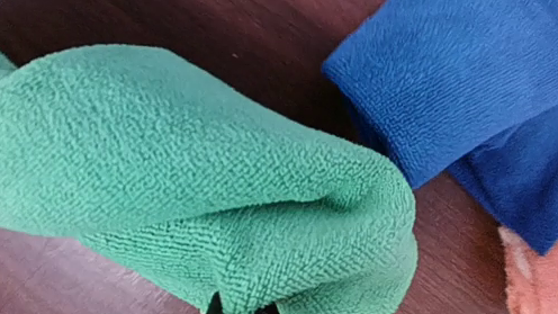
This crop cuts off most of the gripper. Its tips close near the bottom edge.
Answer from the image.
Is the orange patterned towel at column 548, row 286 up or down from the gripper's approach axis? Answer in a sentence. In the gripper's own frame, the vertical direction toward the orange patterned towel at column 548, row 286 is down.
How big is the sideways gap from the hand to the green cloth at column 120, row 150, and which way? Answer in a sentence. Seen from the wrist camera, the green cloth is offset from the fingertips by 3.0 centimeters to the left.
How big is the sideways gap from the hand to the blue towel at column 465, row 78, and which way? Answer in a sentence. Seen from the wrist camera, the blue towel at column 465, row 78 is offset from the fingertips by 6.7 centimeters to the right.
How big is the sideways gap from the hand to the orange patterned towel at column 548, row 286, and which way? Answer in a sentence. Seen from the wrist camera, the orange patterned towel at column 548, row 286 is offset from the fingertips by 14.1 centimeters to the right.
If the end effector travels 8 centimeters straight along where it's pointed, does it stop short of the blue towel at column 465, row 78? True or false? False.
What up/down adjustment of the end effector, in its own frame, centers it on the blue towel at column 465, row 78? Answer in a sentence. In the end effector's frame, the vertical correction needed to align with the blue towel at column 465, row 78 is 5.3 centimeters up.
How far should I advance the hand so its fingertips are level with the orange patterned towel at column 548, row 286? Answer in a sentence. For the fingertips to be even with the orange patterned towel at column 548, row 286, the arm must advance 1.5 centimeters.
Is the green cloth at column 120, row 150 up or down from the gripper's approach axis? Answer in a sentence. For pointing at the green cloth at column 120, row 150, the required vertical shift in the end effector's frame is up.
